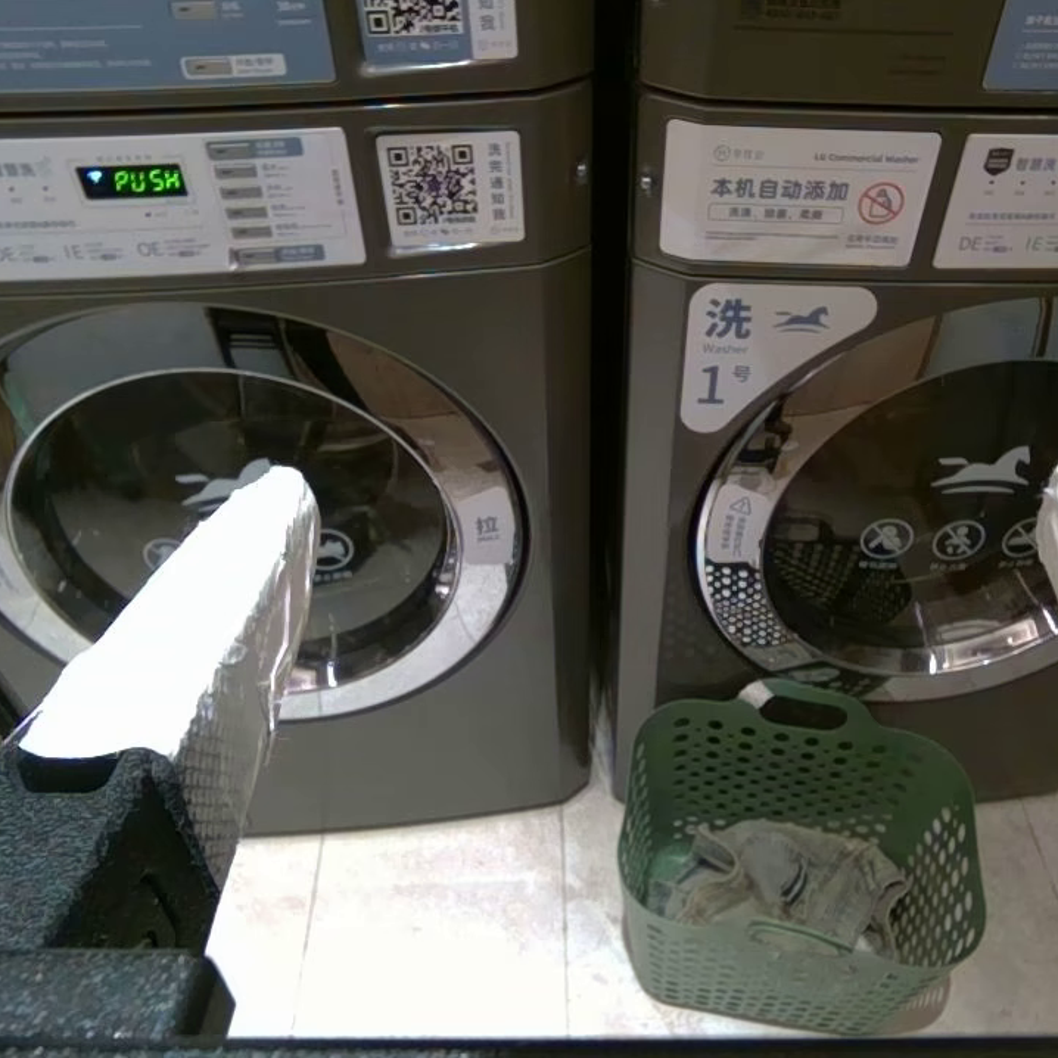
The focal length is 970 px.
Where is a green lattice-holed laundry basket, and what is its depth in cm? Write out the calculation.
Pixel: (799, 765)
Edges: (622, 830), (981, 882)
Apparent size = √((981 - 622)² + (882 - 830)²) = 363 px
Actual size ≈ 39.7 cm
Distance from the camera = focal length · actual size / apparent size = 970 · 39.7 / 363 = 106.1 cm
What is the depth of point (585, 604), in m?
1.088
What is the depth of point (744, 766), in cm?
118.2
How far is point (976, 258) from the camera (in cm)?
72.5
